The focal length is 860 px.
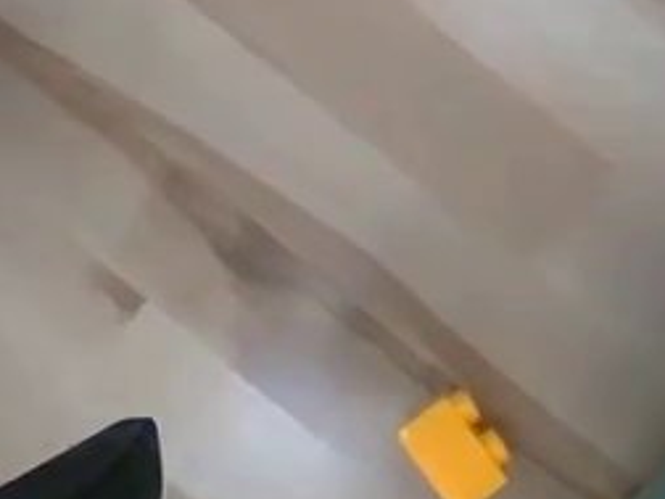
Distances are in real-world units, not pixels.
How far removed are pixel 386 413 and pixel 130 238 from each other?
4.19 inches

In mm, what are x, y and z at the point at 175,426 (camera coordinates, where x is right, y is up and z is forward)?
(-54, -61, 295)

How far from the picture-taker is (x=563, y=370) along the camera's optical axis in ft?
0.913

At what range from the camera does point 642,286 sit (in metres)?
0.276

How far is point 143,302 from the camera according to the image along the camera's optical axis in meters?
0.299

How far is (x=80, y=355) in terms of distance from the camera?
0.988ft

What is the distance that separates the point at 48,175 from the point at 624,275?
7.84 inches

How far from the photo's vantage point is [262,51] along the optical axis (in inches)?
11.75

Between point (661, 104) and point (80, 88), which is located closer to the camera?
point (661, 104)

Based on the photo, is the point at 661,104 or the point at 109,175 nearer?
the point at 661,104

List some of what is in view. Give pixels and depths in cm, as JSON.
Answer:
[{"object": "loose yellow cube", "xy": [455, 452], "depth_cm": 25.0}]

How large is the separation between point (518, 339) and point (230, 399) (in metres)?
0.099

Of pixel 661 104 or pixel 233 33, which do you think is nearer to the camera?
pixel 661 104

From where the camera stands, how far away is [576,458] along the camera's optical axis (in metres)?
0.276

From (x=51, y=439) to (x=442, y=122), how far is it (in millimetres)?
174

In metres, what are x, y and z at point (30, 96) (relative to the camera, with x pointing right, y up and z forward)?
(-0.105, 0.053, 0.309)

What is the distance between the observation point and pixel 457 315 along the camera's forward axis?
0.284 m

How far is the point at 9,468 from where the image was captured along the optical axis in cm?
30.3
